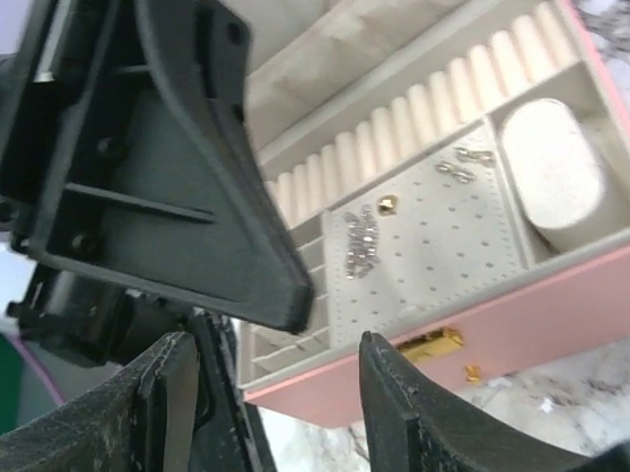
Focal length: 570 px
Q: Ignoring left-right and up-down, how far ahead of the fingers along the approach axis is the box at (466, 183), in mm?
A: 133 mm
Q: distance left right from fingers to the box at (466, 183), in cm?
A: right: 8.9 cm
